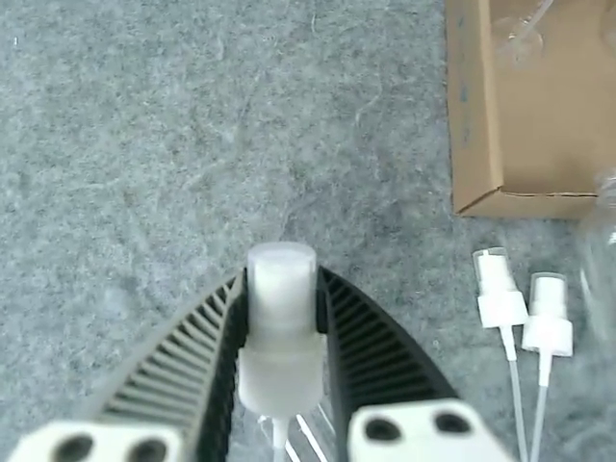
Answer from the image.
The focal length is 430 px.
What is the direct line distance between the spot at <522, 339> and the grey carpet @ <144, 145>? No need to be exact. 23 centimetres
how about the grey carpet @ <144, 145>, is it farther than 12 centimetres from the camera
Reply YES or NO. YES
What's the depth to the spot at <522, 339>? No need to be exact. 22 centimetres
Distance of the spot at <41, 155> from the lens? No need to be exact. 25 centimetres
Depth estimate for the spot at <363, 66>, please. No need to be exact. 25 centimetres
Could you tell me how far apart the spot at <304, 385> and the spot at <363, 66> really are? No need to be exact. 19 centimetres
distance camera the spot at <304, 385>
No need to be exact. 13 centimetres
